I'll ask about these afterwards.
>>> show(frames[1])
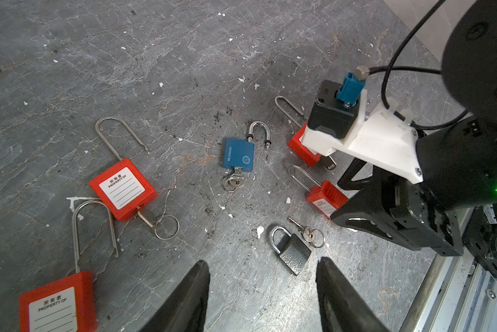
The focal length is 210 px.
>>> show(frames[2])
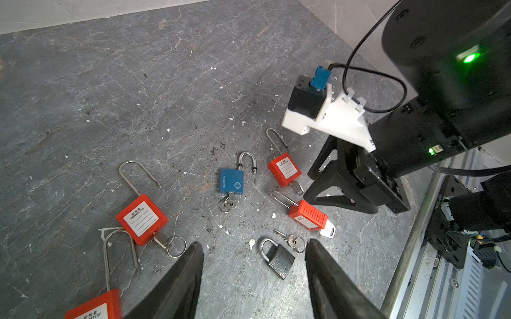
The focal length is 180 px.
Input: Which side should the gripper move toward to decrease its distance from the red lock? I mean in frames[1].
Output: left
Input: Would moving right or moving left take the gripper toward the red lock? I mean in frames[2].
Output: left
